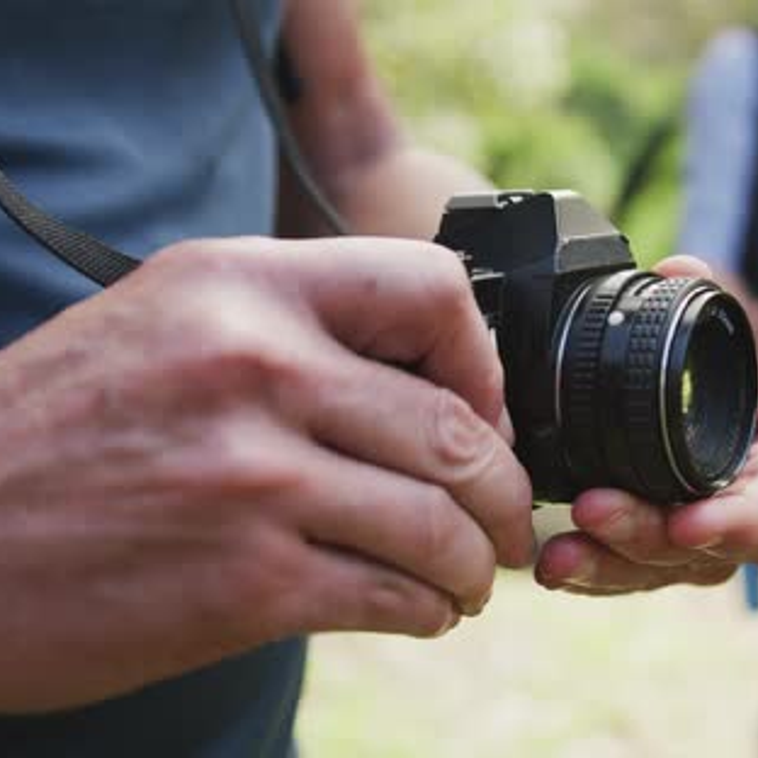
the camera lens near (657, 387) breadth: 6 centimeters.
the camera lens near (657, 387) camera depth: 64 centimeters.
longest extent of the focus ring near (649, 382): 6 centimeters.
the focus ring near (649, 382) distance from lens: 64 centimeters.
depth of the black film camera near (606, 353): 65 centimeters.
